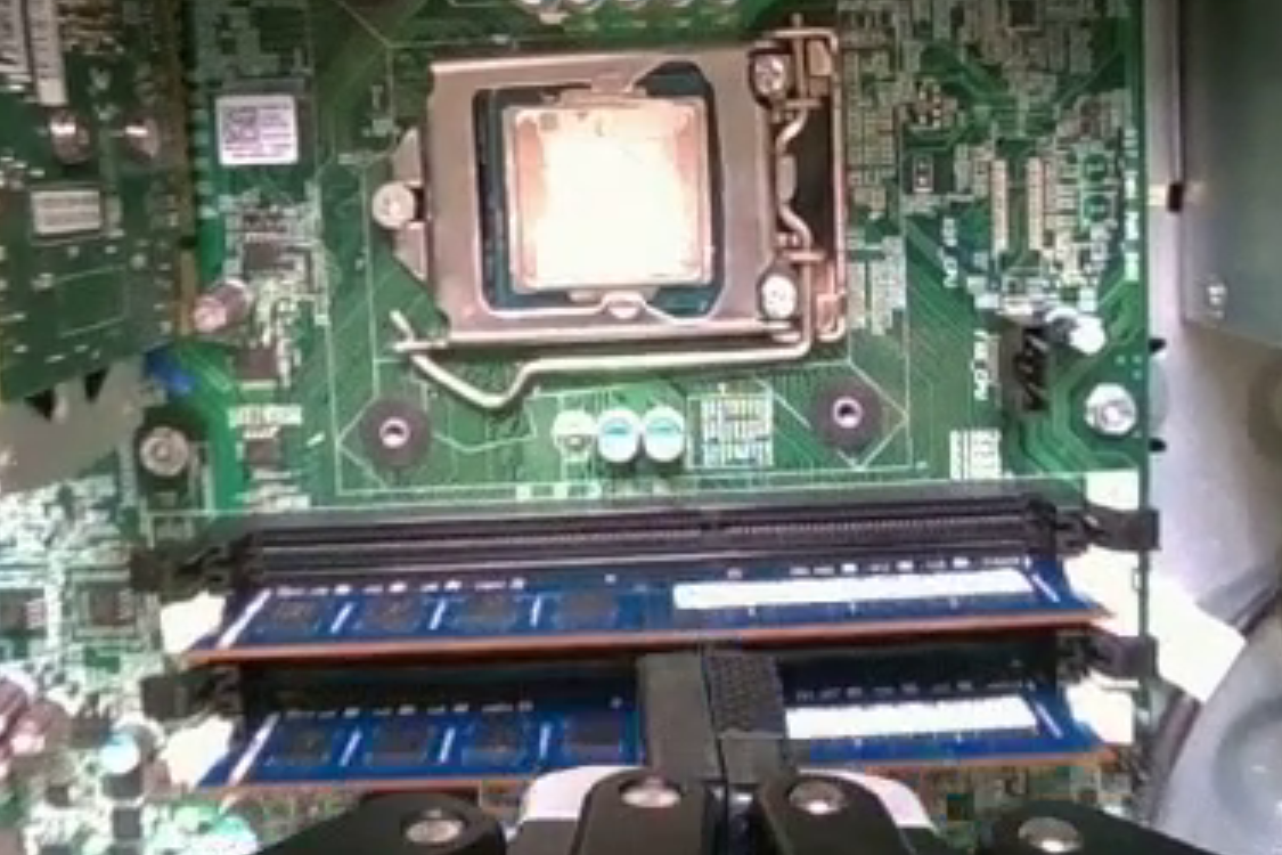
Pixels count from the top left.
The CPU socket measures 5 cm across.
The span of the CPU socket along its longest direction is 7 cm.
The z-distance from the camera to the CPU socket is 22 cm.
